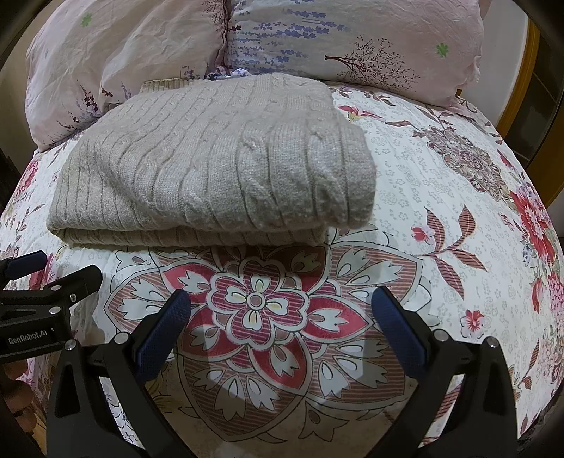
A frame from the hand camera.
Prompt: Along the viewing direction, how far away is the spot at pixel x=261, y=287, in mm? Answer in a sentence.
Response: From the viewpoint of this photo, the spot at pixel x=261, y=287 is 114 millimeters away.

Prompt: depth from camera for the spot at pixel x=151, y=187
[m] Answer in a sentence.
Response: Looking through the camera, the spot at pixel x=151, y=187 is about 0.088 meters away.

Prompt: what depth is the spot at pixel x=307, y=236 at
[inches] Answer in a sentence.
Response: The spot at pixel x=307, y=236 lies at roughly 4.3 inches from the camera.

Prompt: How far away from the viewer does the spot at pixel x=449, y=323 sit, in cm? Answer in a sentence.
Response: The camera sees the spot at pixel x=449, y=323 at a depth of 9.1 centimeters.

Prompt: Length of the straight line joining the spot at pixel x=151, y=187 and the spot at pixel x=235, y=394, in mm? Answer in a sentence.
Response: The spot at pixel x=235, y=394 lies at a distance from the spot at pixel x=151, y=187 of about 107 millimeters.

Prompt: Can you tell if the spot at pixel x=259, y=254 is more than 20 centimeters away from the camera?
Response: No

